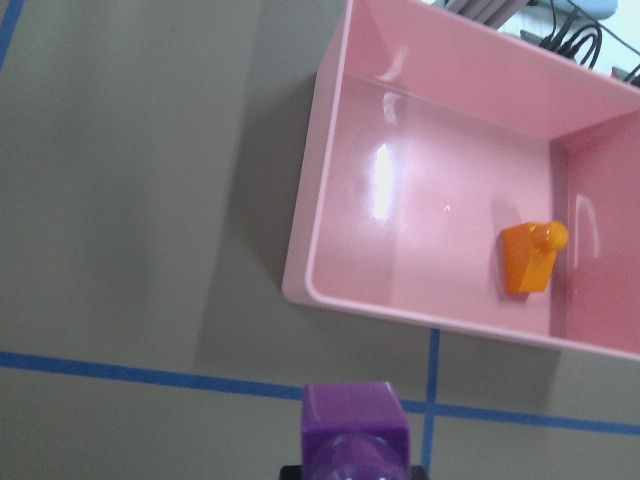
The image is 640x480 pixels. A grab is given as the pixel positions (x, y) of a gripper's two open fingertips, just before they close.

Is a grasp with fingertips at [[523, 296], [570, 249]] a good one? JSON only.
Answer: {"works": false, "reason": "slips"}

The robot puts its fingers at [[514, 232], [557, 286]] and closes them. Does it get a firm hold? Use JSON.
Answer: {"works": false, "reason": "slips"}

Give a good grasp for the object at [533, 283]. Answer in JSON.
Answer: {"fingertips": [[502, 241], [565, 261]]}

